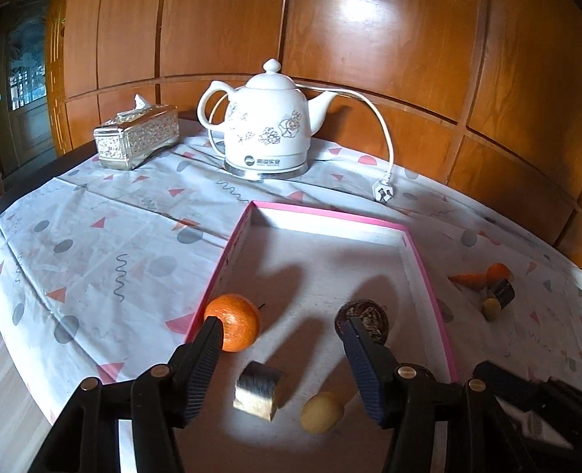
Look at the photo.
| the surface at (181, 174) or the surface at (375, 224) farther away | surface at (181, 174) |
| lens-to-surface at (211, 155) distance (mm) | 468 |
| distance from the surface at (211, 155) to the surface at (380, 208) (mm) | 331 |
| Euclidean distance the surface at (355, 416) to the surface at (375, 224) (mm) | 208 |
